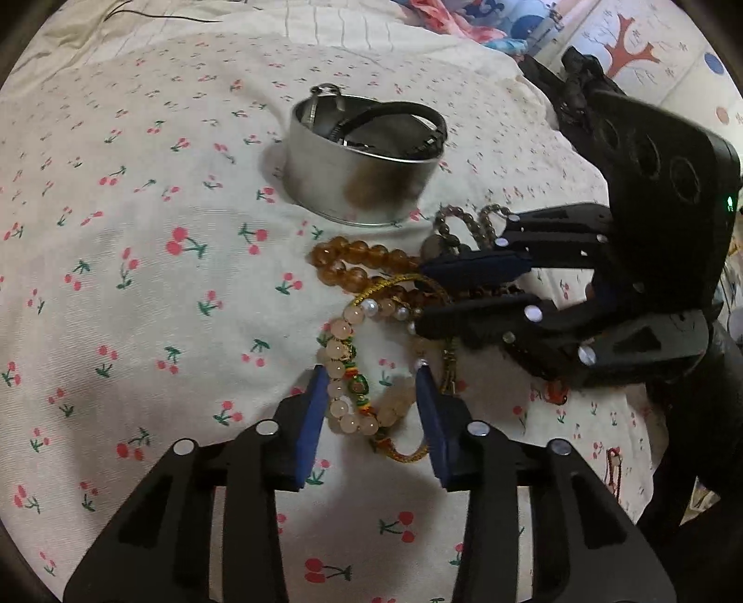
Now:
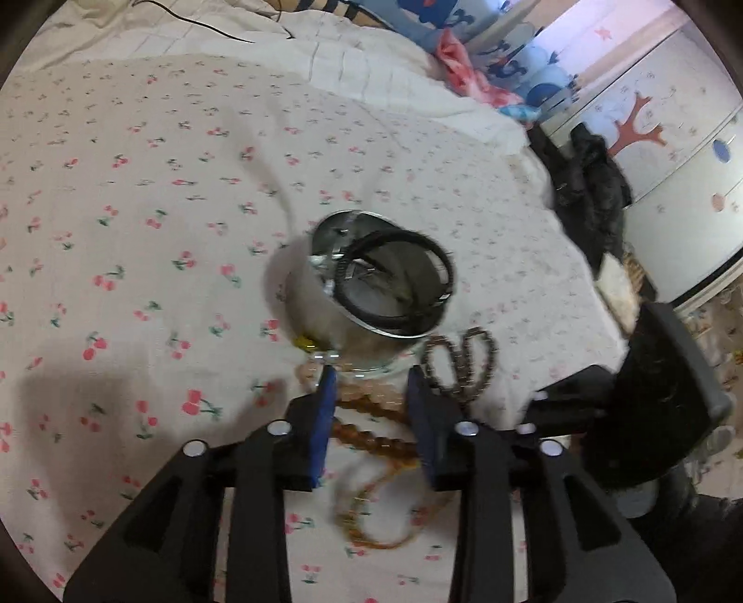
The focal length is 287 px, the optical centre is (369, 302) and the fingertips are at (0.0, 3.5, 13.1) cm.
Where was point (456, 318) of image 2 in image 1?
[469, 195]
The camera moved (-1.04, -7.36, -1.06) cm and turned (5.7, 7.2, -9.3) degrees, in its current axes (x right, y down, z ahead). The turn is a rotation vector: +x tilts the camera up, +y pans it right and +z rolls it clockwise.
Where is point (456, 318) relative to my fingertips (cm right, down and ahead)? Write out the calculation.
Match in image 1: (469, 195)
Lens distortion: too large to triangulate
Depth ≈ 25.6 cm
Right of the camera ≈ 8.1 cm
Down from the camera ≈ 1.5 cm
From the fingertips = (right, down, depth) - fingertips = (8.1, 1.5, 25.6) - (0.0, 3.5, 13.1) = (8.1, -2.0, 12.5) cm
Would the fingertips close on that exact spot? no
